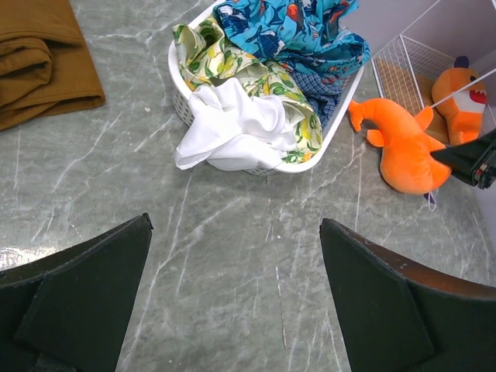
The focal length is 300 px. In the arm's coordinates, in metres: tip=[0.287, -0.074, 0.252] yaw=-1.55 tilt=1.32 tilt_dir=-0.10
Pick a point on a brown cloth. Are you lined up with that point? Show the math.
Brown cloth: at (49, 77)
Going straight down, the gripper lands at: (147, 277)
Gap right in the image ≈ -0.142 m
Gap up in the image ≈ 0.193 m
Image right, in the arm's axes = (cos(yaw), sin(yaw)) = (cos(-1.55), sin(-1.55)) = (0.021, -1.000)
Image up, in the arm's axes = (-sin(yaw), cos(yaw)) = (1.000, 0.021)
Move = gap right * image right + gap up * image up = -0.142 * (0.021, -1.000) + 0.193 * (1.000, 0.021) = (0.190, 0.146) m
New position = tip + move = (0.287, -0.074) + (0.190, 0.146) = (0.477, 0.072) m
Distance to move = sqrt(0.190^2 + 0.146^2) = 0.240 m
Lined up (within 0.02 m)? 0.240 >= 0.02, so no
